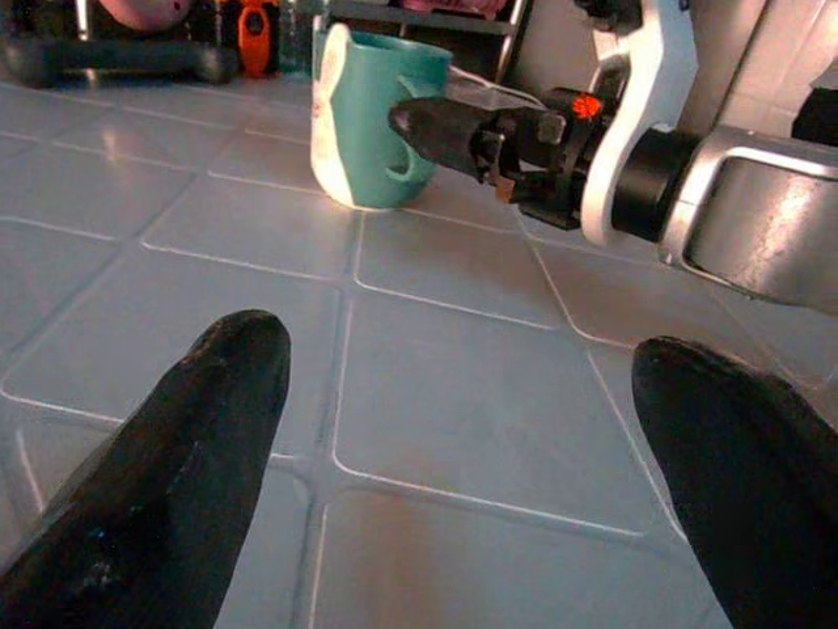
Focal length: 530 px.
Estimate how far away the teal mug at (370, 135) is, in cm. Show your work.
True size ≈ 10.8 cm
Edges: (359, 208), (386, 37)
Size in pixels = √((386 - 359)² + (208 - 37)²) = 173 px
Distance = focal length · true size / size in pixels = 530 · 10.8 / 173 = 33.1 cm
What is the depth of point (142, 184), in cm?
32.2
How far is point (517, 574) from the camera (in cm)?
14.5
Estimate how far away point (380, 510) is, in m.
0.155
